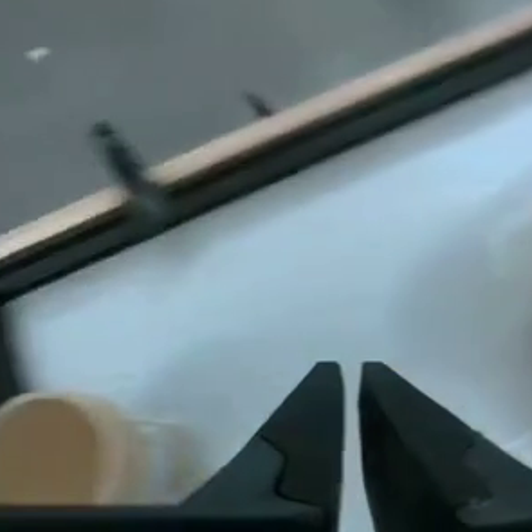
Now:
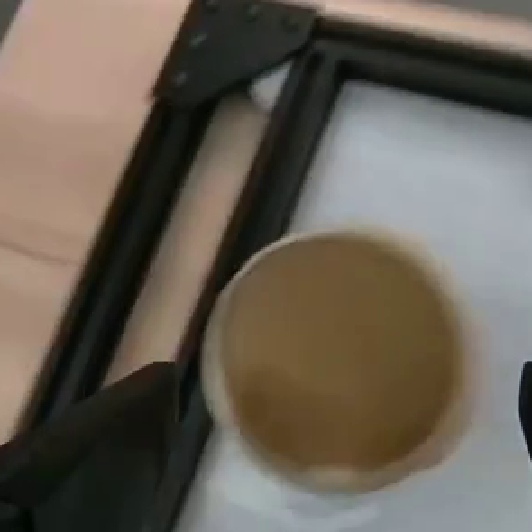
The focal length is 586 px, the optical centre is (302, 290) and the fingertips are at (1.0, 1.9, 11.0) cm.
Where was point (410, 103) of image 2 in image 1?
[55, 288]
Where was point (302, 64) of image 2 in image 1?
out of view
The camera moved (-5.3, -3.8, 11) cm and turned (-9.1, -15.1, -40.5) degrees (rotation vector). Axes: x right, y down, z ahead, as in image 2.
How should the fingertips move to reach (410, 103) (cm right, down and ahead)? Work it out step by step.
In image 1: (55, 288)
Lens distortion: small
With the camera's turn undone = (55, 288) rotated by (9.1, 15.1, 40.5) degrees = (294, 100)
Parallax in x = 294 − 410 = -116 px
Pixels from centre = 294 − 302 = -8 px
Depth = (focal length × move right − pixels from centre × move ahead) / parallax = (586 × (-5.3) − (-8) × 11) / (-116) = (-3105.8 − (-88)) / (-116) = -3017.8 / (-116) = 26.0 cm
Right of the camera = (x − centre x) × depth / focal length = (410 − 302) × 26.0 / 586 = 4.8 cm
Down from the camera = (y − centre y) × depth / focal length = (103 − 290) × 26.0 / 586 = -8.3 cm
From the fingertips = (right, down, depth) − fingertips = (4.8, -8.3, 26.0) − (1.0, 1.9, 11.0) = (3.8, -10.2, 15.0) cm
Between the fingers? no
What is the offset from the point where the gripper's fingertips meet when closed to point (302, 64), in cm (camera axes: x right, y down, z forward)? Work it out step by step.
In image 1: out of view, so can't triangulate
Depth ≈ 25.1 cm
Right of the camera = (x − centre x) × depth / focal length = (302 − 302) × 25.1 / 586 = 0.0 cm
Down from the camera = (y − centre y) × depth / focal length = (64 − 290) × 25.1 / 586 = -9.7 cm
From the fingertips = (right, down, depth) − fingertips = (0.0, -9.7, 25.1) − (1.0, 1.9, 11.0) = (-1.0, -11.6, 14.1) cm
Between the fingers? no
